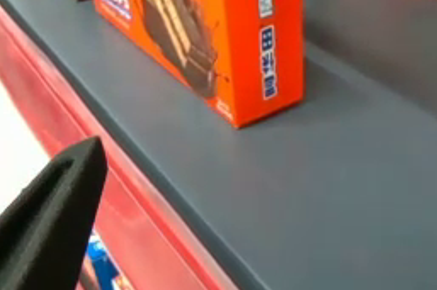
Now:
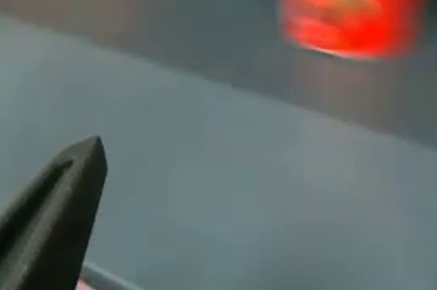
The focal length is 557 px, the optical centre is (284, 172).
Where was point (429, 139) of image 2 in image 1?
out of view
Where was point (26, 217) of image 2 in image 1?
on the gripper
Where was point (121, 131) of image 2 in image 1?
out of view
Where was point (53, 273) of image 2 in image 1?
on the gripper
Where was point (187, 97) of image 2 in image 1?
out of view
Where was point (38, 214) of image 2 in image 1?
on the gripper
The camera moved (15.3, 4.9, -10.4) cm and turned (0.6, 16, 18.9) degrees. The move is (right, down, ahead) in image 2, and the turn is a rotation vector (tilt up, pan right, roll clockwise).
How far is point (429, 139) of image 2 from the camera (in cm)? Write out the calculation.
Match in image 1: out of view, so can't triangulate
Depth by eye: about 28.1 cm
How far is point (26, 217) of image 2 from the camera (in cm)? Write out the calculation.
Match in image 1: it moves with the camera, so can't triangulate
Depth by eye: about 9.4 cm
